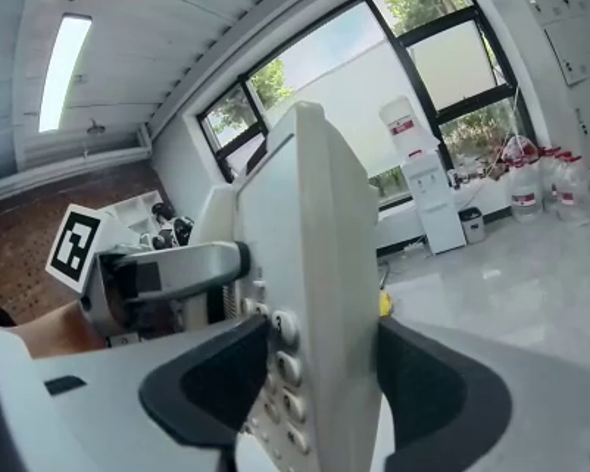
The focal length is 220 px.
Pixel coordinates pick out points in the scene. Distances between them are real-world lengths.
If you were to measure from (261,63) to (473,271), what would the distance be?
309.4cm

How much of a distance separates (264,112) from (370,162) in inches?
57.89

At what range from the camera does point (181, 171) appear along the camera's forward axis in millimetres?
3136

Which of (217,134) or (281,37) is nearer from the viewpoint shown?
(281,37)

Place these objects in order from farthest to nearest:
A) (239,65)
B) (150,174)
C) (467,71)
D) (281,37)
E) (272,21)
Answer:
(150,174), (239,65), (281,37), (272,21), (467,71)

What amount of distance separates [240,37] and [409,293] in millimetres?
2974

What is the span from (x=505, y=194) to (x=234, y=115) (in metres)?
3.284

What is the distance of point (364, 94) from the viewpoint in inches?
77.95

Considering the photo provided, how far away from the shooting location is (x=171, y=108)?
8.588ft

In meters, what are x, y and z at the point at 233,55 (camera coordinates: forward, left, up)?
(2.044, 0.772, 2.051)

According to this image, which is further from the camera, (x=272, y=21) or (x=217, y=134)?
(x=217, y=134)

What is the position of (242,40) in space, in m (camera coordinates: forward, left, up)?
(1.852, 0.636, 2.084)

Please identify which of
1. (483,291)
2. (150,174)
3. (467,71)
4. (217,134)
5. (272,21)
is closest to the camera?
(483,291)

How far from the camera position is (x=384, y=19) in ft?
4.846

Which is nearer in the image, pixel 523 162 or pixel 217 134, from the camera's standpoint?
pixel 523 162

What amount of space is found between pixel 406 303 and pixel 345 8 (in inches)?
115.23

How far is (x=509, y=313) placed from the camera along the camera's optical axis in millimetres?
869

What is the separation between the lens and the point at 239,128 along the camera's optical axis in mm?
2786

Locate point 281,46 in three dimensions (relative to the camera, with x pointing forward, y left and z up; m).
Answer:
(2.051, 0.211, 2.198)

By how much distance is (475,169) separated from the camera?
5.292 feet

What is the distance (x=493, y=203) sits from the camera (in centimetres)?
154.6

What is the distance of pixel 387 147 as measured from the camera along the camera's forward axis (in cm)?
212.6

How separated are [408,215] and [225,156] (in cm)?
255.3
